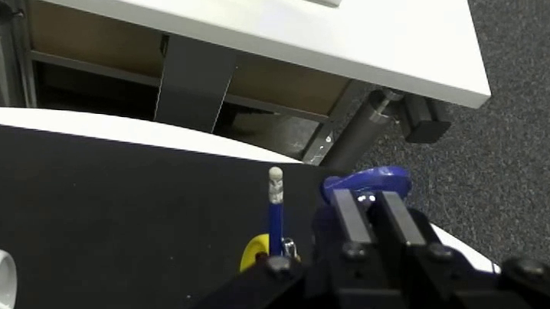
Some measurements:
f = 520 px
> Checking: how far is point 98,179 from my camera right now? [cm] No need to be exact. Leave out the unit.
40
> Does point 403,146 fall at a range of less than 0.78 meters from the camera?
No.
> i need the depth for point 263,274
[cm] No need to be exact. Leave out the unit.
12
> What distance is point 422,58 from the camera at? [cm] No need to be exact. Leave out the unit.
57
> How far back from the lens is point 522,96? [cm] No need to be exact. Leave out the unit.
184
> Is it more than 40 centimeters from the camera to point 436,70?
Yes.
